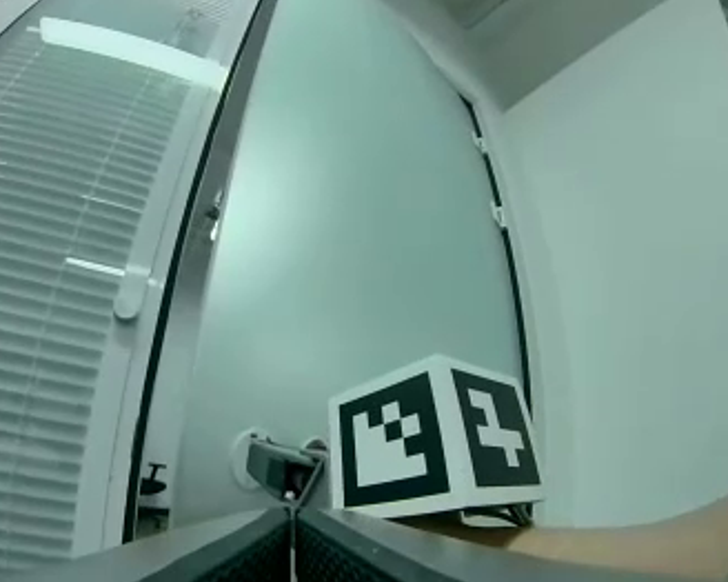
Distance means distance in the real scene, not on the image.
Next, the distance between the spot at pixel (218, 300) and the spot at pixel (83, 216).
It comes to 8.0 in.

How much farther into the scene does the spot at pixel (360, 232) lie than the spot at pixel (23, 127)?
Just about 12.2 in.

Need the farther of the spot at pixel (89, 336) and the spot at pixel (218, 300) from the camera.
The spot at pixel (218, 300) is the more distant one.

Say the depth of the spot at pixel (274, 172).
Around 21.3 in.

distance from camera to the spot at pixel (83, 216)?
Estimated at 12.7 in.

Using depth, how far is the spot at pixel (274, 172) from the spot at pixel (89, 336)?
Estimated: 15.1 in.

